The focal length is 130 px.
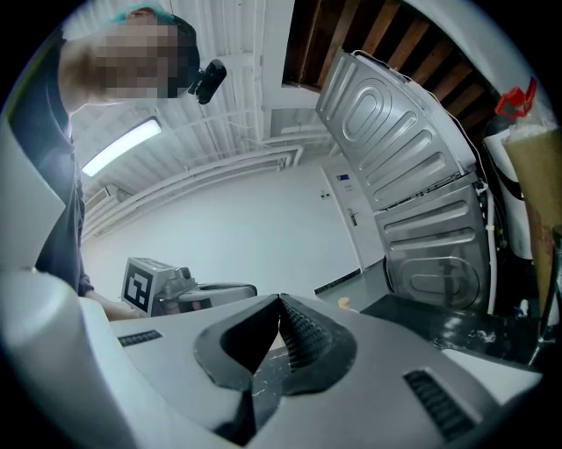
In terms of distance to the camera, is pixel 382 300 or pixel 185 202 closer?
pixel 382 300

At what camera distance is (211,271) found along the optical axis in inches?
72.80

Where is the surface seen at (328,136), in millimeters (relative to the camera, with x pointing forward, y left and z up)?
(1872, -792, 1481)

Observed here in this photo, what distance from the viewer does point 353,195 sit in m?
2.329

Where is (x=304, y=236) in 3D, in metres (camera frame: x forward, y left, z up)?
(2.085, -0.374, -0.168)

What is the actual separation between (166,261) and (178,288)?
8.164ft

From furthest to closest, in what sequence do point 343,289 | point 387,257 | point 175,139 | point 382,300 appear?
1. point 343,289
2. point 175,139
3. point 387,257
4. point 382,300

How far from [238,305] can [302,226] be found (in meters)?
2.056

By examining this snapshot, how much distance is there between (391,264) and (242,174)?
2216mm

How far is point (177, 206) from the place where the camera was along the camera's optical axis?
197.8cm

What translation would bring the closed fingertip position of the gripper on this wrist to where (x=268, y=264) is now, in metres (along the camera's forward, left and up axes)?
(1.845, 0.183, -0.532)

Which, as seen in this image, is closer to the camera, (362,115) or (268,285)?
(362,115)

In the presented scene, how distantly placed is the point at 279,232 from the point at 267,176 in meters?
1.007

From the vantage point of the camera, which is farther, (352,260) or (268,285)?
(352,260)

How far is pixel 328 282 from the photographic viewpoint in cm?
199.6

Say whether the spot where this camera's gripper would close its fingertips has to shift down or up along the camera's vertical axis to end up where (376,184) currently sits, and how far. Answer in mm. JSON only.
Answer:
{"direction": "up", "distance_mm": 262}

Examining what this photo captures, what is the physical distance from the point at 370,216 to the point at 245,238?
91.51 inches

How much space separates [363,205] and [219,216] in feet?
8.645

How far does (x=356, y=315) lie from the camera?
2.68 inches

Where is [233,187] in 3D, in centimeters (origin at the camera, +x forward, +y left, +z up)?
(212.5, 80.9, 65.7)

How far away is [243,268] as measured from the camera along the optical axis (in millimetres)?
1904

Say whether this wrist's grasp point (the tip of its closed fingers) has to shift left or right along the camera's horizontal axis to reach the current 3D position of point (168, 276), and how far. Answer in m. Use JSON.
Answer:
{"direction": "left", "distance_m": 0.159}

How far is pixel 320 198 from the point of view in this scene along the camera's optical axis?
2.243 meters

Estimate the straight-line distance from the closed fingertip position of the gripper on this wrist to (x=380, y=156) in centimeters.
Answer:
71.4

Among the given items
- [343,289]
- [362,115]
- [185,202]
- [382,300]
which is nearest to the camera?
[382,300]

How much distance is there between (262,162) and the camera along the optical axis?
84.58 inches

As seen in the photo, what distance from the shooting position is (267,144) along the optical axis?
1.826m
